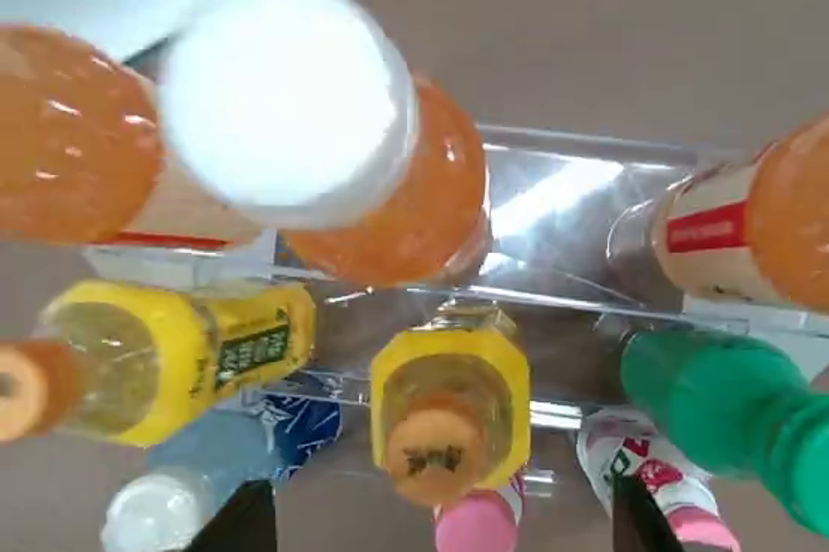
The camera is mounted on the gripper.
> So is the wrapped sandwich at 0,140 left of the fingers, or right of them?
I can't tell, because I don't see any wrapped sandwich.
> how to center the jaws on the green bottle at 780,427? left or right, up or down, how much
(in m)
Right 0.11 m, up 0.00 m.
> Locate a yellow drink and estimate the distance from the camera (m).
445,418, 0.17 m
